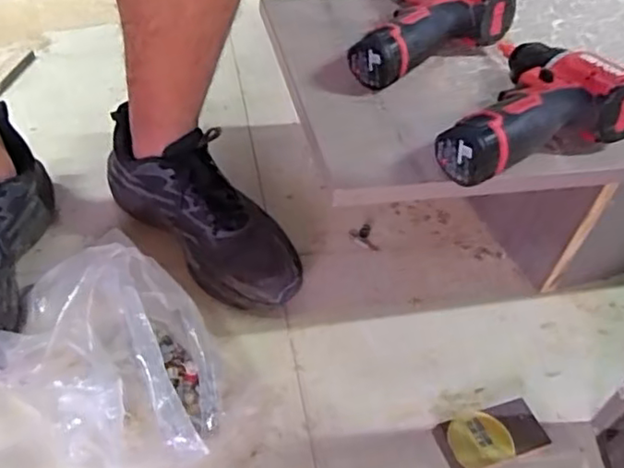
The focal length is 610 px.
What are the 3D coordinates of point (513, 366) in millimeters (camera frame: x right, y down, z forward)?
(206, 136, 633)

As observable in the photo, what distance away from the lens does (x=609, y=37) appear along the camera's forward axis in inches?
27.42

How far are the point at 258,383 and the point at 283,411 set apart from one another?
3.8 centimetres

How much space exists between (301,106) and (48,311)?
0.316m

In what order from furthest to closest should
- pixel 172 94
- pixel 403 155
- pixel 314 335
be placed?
pixel 314 335 → pixel 172 94 → pixel 403 155

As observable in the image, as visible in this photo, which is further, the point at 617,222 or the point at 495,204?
the point at 495,204

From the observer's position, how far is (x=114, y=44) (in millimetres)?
1057

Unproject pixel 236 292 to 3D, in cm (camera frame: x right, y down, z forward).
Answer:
(-7.7, 5.9, 62.1)

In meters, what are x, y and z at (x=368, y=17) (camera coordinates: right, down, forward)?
(0.061, -0.234, 0.662)

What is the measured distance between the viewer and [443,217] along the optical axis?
0.781m

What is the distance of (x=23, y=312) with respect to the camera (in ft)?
1.975

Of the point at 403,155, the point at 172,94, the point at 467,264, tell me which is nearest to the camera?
the point at 403,155

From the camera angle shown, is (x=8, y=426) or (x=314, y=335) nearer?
(x=8, y=426)

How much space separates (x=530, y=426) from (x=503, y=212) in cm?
27.0

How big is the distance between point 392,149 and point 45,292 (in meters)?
0.366

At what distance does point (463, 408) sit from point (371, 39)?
0.354 meters

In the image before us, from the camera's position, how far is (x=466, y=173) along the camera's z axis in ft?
1.524

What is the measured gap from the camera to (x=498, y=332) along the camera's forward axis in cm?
66.1

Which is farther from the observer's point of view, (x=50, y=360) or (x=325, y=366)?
(x=325, y=366)

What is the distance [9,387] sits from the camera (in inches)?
21.64

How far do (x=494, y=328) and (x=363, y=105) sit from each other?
0.947ft

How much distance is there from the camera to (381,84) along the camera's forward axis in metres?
0.546

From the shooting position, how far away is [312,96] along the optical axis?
1.790 feet
